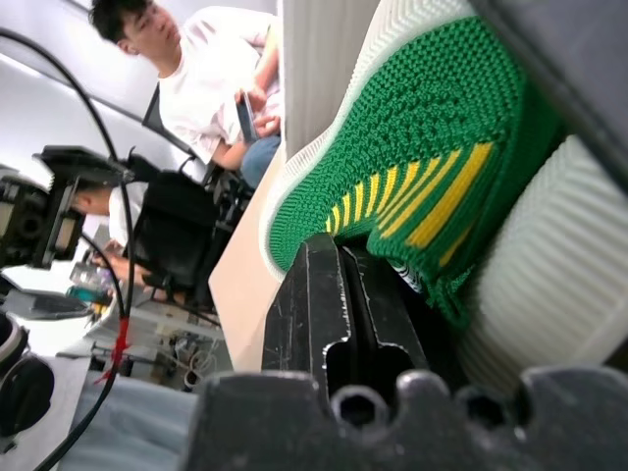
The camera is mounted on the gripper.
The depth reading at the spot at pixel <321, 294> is 6.3 cm.
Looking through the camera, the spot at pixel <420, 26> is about 6.6 cm away.
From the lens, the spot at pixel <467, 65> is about 6.4 cm away.
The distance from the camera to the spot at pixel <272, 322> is 7.3 cm.
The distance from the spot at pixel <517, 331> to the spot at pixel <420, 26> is 6.0 cm.
